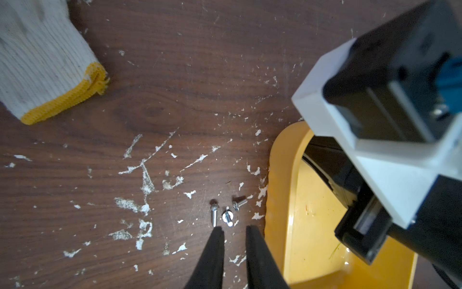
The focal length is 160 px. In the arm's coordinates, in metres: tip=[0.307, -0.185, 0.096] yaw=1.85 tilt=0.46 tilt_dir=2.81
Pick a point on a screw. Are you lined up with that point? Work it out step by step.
Screw: pixel (236, 205)
Going straight down, the gripper lands at: (211, 184)
Offset right in the image ≈ 0.028 m
Offset up in the image ≈ -0.024 m
Image right, in the arm's axes = (cos(yaw), sin(yaw)) = (cos(1.85), sin(1.85)) = (-0.276, 0.961)
Image up, in the arm's axes = (-sin(yaw), cos(yaw)) = (-0.961, -0.276)
Move = offset right · image right + offset up · image up = 0.028 · (-0.276, 0.961) + (-0.024) · (-0.961, -0.276) = (0.015, 0.034) m
Goal = tip + move = (0.307, -0.185) + (0.015, 0.034) = (0.322, -0.151) m
Length of the move = √(0.015² + 0.034²) = 0.037 m
Lined up (within 0.02 m)? 0.037 ≥ 0.02, so no
